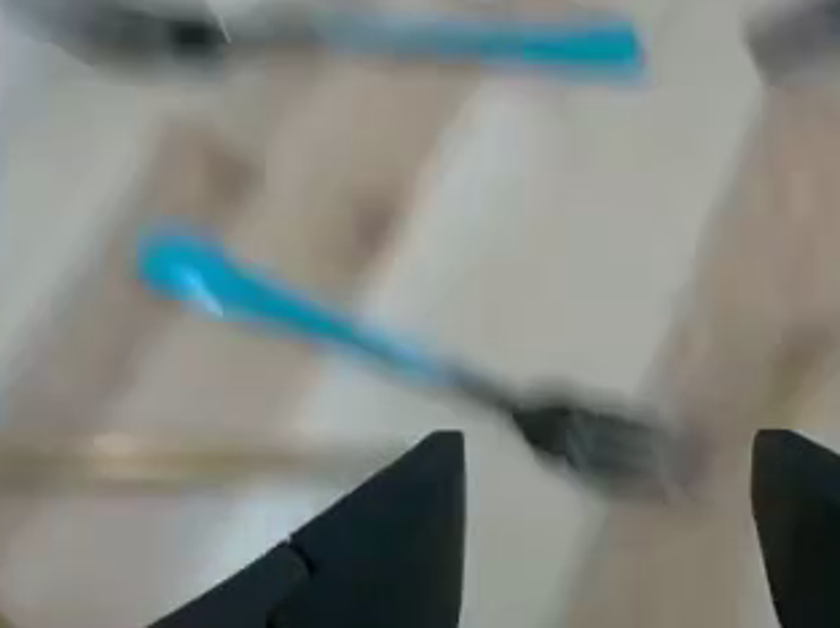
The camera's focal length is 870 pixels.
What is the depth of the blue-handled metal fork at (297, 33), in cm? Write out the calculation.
Actual size ≈ 21.2 cm
Opposite edges: (2, 1), (639, 71)
Size in the image = √((639 − 2)² + (71 − 1)²) = 641 px
Depth = focal length × actual size ÷ size in the image = 870 × 21.2 ÷ 641 = 28.8 cm
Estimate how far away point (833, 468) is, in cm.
9.3
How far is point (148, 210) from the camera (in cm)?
26.0
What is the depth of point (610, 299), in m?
0.27
